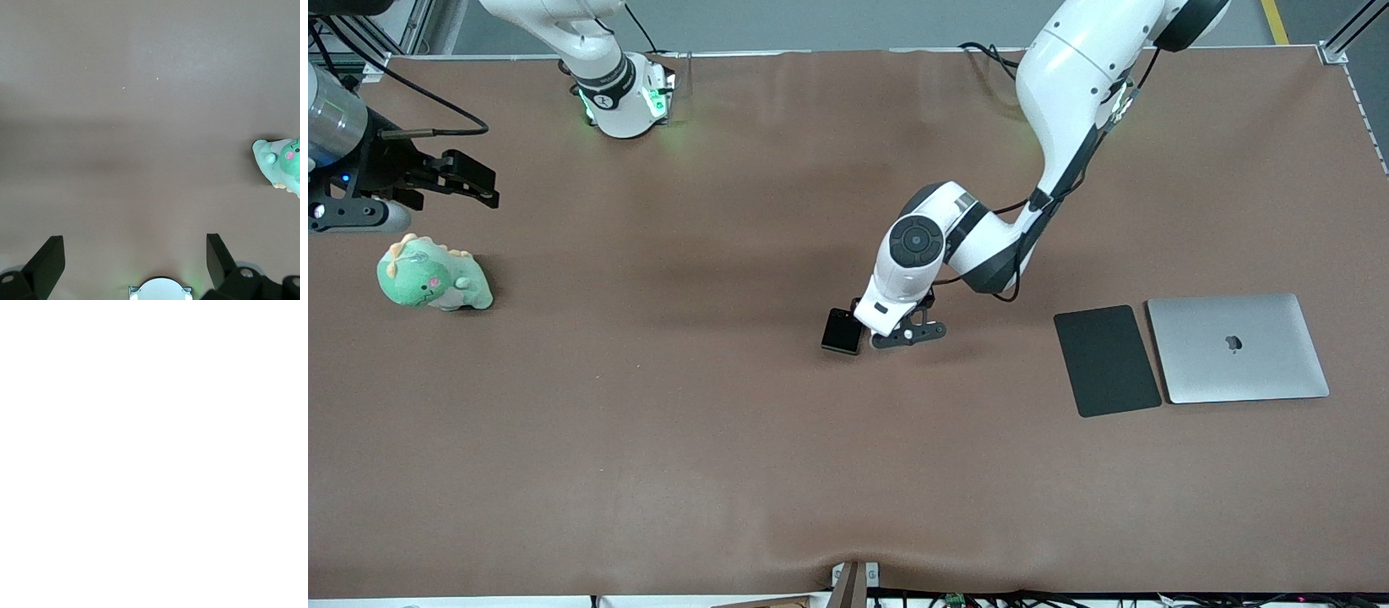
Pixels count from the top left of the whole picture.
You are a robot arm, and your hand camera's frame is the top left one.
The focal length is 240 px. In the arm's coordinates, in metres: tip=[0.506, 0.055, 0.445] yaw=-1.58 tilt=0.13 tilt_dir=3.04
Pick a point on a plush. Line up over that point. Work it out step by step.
Plush: pixel (297, 166)
Where the gripper would land: (147, 130)
Error right in the image ≈ 0.287 m
Error up in the image ≈ -0.044 m
Image right, in the arm's axes = (cos(yaw), sin(yaw)) = (cos(-1.58), sin(-1.58)) = (-0.009, -1.000)
Image up, in the arm's axes = (-sin(yaw), cos(yaw)) = (1.000, -0.009)
Move = error right · image right + error up · image up = 0.287 · (-0.009, -1.000) + (-0.044) · (1.000, -0.009) = (-0.047, -0.287) m
Goal = tip + move = (0.506, 0.055) + (-0.047, -0.287) = (0.459, -0.232) m
Length of the move = √((-0.047)² + (-0.287)²) = 0.291 m
Lined up to begin with (within 0.02 m)? 0.291 ≥ 0.02, so no
